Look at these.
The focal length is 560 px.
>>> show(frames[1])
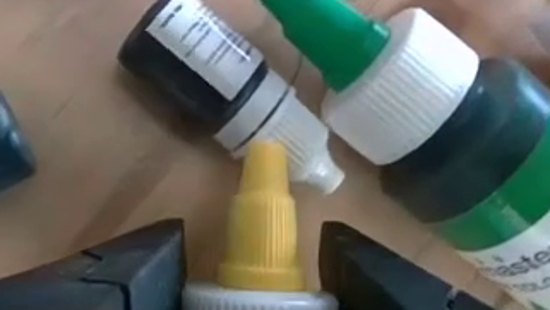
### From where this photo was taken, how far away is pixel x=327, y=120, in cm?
9.4

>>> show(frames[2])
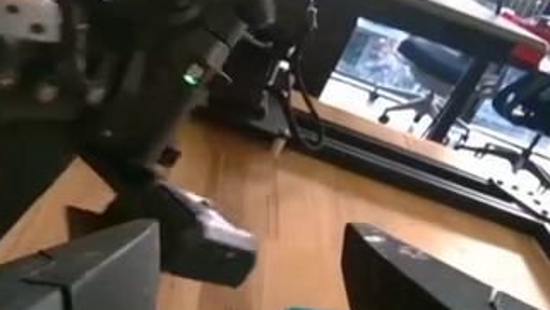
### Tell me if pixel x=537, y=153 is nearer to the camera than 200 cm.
No.

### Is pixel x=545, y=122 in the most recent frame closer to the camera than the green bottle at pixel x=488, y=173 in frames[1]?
No.

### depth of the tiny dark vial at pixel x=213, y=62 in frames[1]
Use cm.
9.1

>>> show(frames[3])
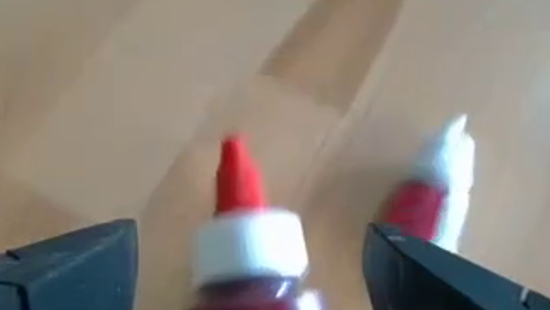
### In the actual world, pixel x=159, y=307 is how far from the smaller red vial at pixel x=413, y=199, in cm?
7.3

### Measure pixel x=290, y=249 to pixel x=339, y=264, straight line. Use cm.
3.5

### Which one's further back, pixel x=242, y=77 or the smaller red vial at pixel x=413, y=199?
pixel x=242, y=77

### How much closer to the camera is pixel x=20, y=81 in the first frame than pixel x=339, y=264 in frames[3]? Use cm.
6.2

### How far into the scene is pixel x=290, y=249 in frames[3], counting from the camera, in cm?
12.8

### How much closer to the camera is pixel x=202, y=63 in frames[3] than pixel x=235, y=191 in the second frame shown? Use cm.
30.6

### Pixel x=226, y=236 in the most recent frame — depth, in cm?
12.6

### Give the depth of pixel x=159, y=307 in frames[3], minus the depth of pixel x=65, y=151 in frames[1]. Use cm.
4.8

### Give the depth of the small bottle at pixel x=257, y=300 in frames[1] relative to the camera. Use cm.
8.0

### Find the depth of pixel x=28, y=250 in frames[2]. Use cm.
32.8

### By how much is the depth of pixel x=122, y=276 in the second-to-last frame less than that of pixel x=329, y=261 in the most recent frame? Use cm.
7.8

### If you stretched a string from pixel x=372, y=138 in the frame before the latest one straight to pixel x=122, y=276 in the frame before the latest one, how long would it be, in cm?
60.2

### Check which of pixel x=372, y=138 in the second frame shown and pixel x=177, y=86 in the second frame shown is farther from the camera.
pixel x=372, y=138 in the second frame shown

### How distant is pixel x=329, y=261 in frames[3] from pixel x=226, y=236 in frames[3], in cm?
4.3

